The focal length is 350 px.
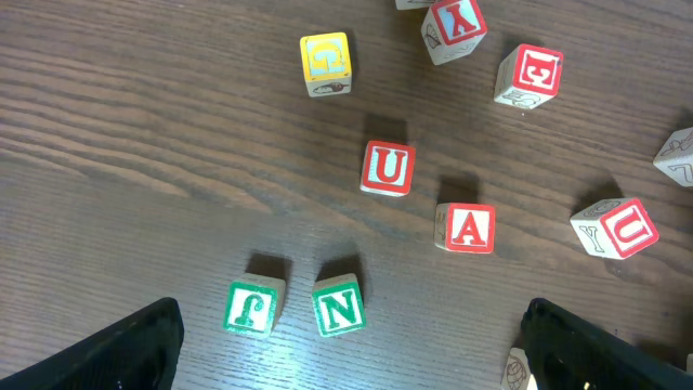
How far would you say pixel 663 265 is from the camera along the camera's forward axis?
250 mm

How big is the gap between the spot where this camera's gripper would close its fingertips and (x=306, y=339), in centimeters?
16.4

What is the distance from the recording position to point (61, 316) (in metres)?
0.24

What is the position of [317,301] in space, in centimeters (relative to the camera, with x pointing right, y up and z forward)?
(-1.9, -6.4, 21.5)

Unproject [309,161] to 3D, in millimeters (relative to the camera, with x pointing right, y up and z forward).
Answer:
(-28, 24, 251)

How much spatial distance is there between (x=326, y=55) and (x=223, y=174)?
4.26 inches

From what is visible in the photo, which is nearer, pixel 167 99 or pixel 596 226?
pixel 596 226

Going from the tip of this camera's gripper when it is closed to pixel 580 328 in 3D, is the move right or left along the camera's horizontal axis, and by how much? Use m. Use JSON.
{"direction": "right", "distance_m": 0.051}

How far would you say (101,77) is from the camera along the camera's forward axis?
0.827ft

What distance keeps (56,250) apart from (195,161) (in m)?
0.11

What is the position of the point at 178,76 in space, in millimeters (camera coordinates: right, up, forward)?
(-123, 87, 253)

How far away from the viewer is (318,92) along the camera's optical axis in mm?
244

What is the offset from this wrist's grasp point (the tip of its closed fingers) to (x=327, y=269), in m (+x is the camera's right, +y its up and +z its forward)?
(-0.014, -0.017, 0.151)

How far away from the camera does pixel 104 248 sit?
0.802 feet

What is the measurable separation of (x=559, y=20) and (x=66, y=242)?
0.39 m

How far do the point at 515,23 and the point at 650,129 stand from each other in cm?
12.6

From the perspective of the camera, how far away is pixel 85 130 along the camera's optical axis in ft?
0.82

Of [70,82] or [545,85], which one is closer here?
[545,85]

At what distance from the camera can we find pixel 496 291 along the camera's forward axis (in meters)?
0.25

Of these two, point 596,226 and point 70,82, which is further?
point 70,82

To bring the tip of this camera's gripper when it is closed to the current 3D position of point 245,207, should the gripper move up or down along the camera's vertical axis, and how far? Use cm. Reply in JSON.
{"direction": "up", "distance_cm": 2.6}

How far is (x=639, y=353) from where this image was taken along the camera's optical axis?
0.07 meters

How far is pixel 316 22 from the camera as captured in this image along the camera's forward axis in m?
0.26

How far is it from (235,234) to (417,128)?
15.0 cm

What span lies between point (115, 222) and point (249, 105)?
0.411ft
